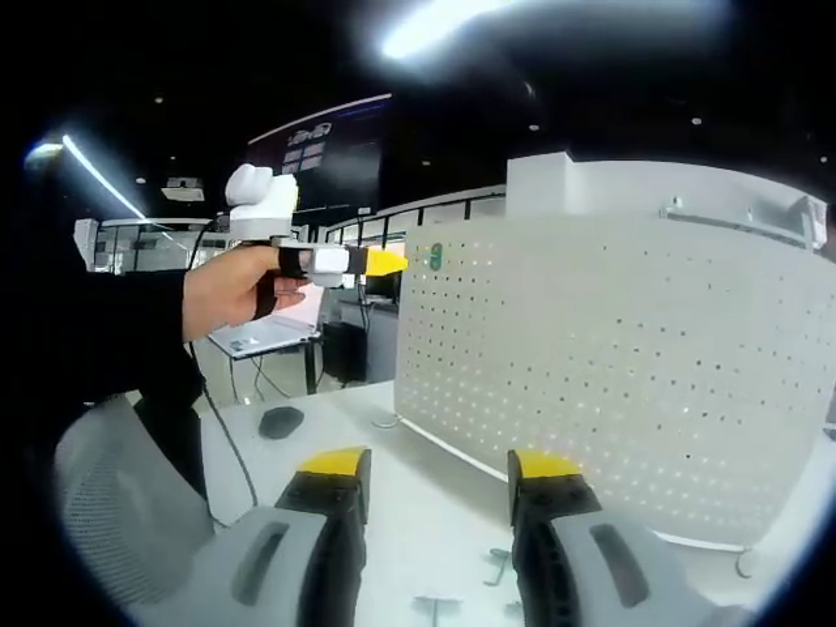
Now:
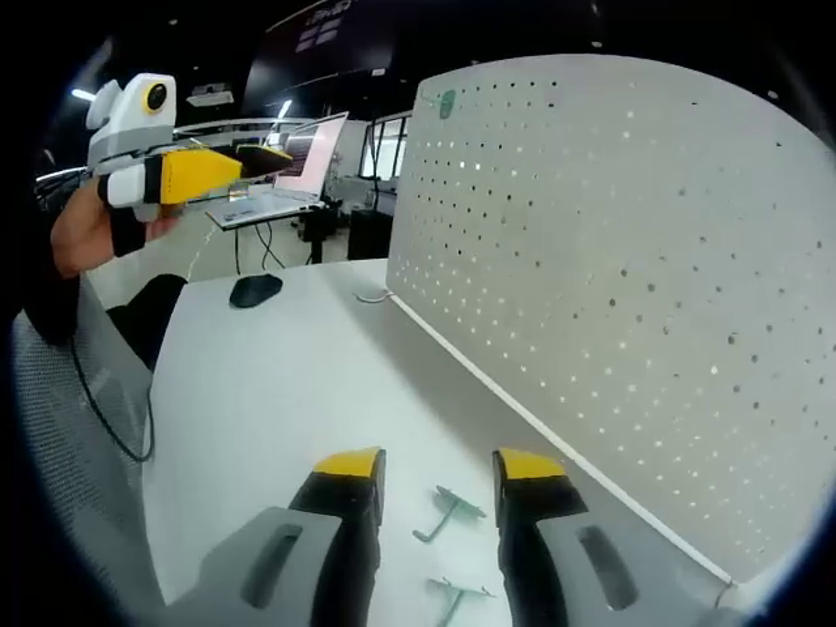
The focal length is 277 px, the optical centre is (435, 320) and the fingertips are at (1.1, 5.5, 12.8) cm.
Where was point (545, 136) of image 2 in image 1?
[509, 280]
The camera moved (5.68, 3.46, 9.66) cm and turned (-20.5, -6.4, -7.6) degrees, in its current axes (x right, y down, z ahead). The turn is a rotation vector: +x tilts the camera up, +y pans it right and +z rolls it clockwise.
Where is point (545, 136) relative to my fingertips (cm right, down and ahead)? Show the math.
Same point in image 1: (509, 280)
Lens distortion: too large to triangulate
Depth ≈ 19.4 cm
Right of the camera ≈ 9.9 cm
Down from the camera ≈ -16.6 cm
From the fingertips = (right, down, depth) − fingertips = (9.9, -16.6, 19.4) − (1.1, 5.5, 12.8) = (8.8, -22.1, 6.6) cm
Between the fingers? no
